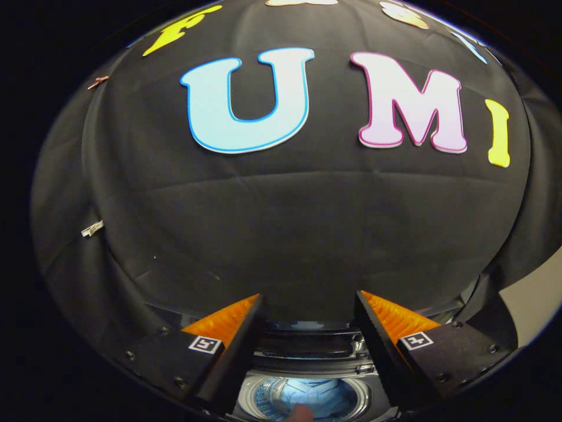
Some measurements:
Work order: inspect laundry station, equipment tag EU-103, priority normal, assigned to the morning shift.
how about pixel 251,127, is it farther than 0.82 m from the camera
Answer:
No
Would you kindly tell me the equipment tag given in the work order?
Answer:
EU-103
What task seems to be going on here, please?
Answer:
Loading or unloading laundry
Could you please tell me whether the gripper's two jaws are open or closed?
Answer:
Open
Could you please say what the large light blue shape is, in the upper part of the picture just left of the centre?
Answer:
A letter U
Tell me whether the black cloth wall at 306,234 is closer to the camera than pixel 311,165.
Answer:
No
Give me the range from the camera to pixel 204,322.
Answer:
About 0.097 m
